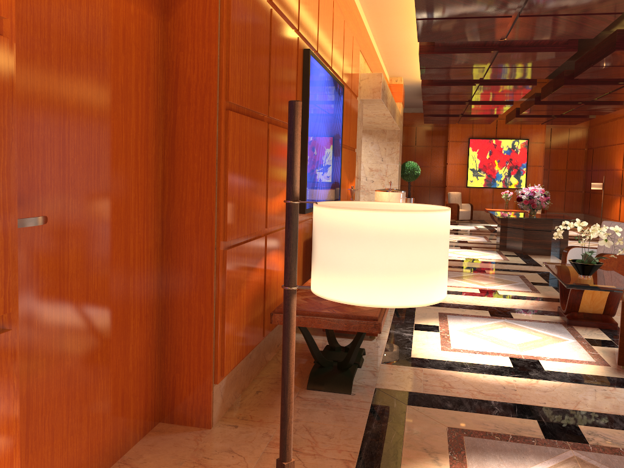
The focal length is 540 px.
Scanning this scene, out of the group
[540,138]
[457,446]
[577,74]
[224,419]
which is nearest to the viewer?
[457,446]

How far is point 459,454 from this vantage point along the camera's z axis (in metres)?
2.93

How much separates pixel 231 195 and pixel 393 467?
171 cm

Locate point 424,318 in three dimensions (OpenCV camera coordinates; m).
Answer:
(1.19, 1.12, 5.70)

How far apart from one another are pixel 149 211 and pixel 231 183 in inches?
19.3

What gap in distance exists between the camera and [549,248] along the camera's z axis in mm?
10601

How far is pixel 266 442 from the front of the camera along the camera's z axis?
300 cm

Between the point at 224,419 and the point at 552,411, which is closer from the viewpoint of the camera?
the point at 224,419

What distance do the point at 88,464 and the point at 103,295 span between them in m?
0.78

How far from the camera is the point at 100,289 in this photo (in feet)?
8.39

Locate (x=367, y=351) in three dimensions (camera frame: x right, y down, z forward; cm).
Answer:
(47, 118, 459)

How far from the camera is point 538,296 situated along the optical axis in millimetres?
6933

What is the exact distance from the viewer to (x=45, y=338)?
86.4 inches

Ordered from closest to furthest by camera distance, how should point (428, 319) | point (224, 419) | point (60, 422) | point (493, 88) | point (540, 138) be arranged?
point (60, 422) → point (224, 419) → point (428, 319) → point (493, 88) → point (540, 138)

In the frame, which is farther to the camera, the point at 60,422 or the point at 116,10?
the point at 116,10

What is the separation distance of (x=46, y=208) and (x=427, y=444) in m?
2.33

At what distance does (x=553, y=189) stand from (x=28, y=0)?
836 inches

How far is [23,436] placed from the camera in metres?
2.10

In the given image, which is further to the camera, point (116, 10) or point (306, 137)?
point (306, 137)

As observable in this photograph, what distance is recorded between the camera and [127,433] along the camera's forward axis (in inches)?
112

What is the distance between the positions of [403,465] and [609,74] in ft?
27.8

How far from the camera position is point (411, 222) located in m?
1.05

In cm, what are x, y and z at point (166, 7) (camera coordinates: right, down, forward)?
(-81, -115, 302)
